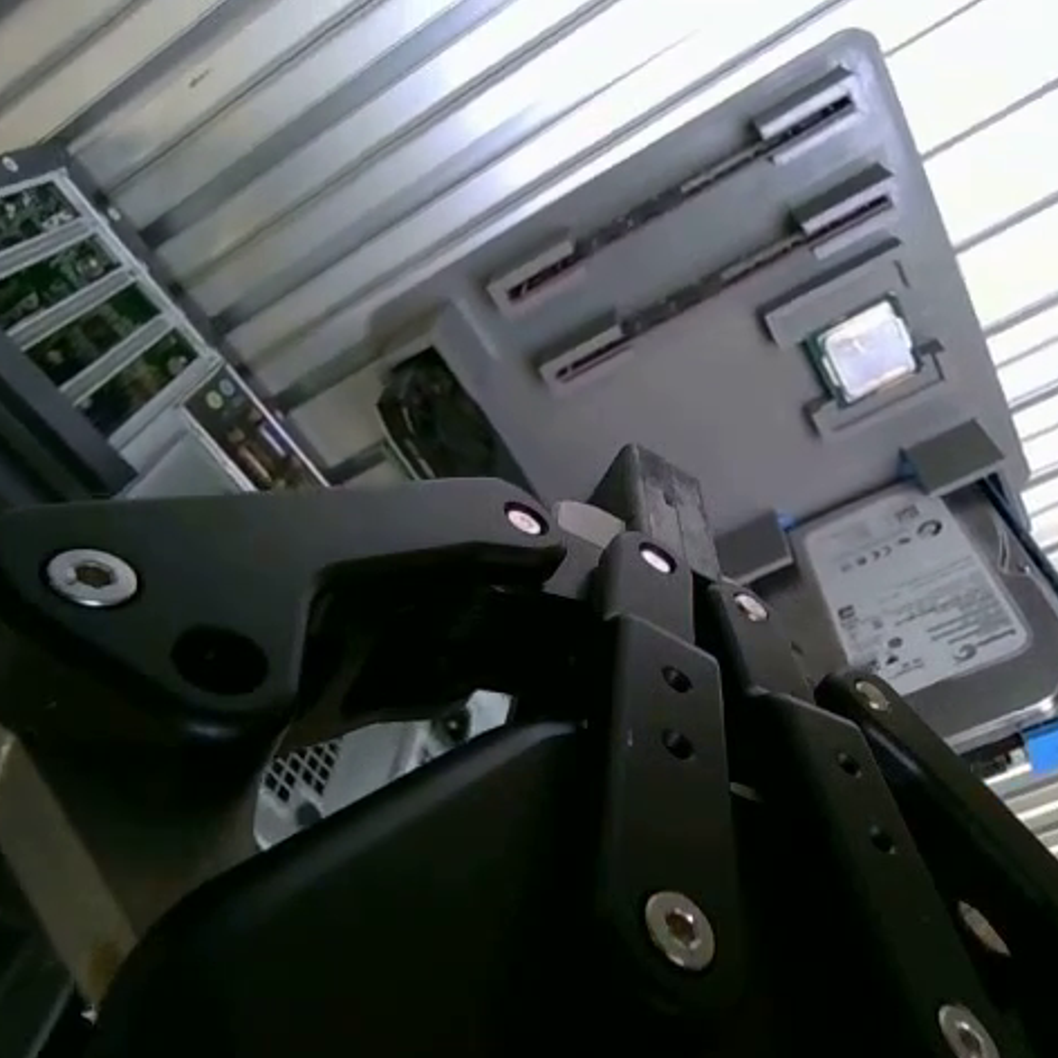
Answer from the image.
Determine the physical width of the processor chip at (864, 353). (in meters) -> It measures about 0.04 m.
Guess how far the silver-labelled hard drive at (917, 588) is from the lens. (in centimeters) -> Maybe 33 cm.
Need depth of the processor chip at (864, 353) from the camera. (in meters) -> The depth is 0.35 m.
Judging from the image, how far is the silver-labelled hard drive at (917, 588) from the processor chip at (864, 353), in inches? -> They're about 4 in apart.
